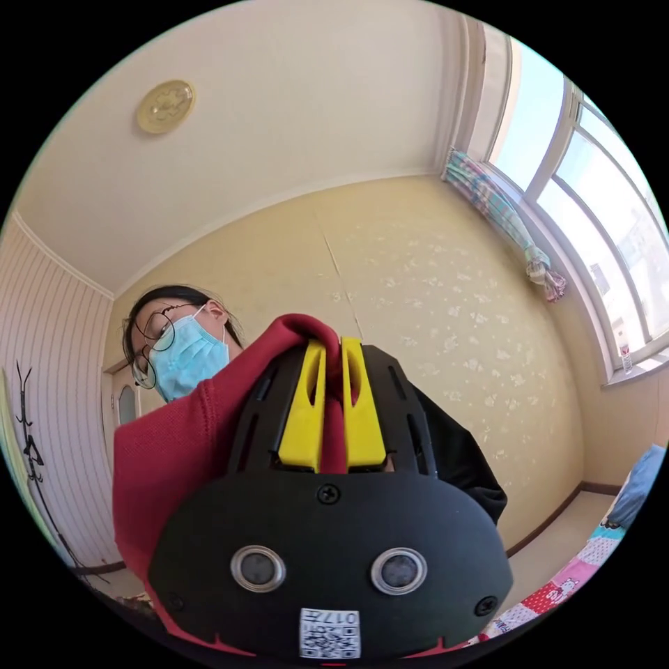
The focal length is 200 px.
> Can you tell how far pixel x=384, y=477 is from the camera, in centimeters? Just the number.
5.1
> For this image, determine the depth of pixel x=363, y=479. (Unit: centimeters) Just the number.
5.1
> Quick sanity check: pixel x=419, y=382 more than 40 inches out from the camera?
no
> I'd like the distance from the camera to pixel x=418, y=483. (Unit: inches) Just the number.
1.9
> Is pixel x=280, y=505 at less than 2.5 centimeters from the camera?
no
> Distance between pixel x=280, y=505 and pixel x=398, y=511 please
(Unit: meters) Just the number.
0.034
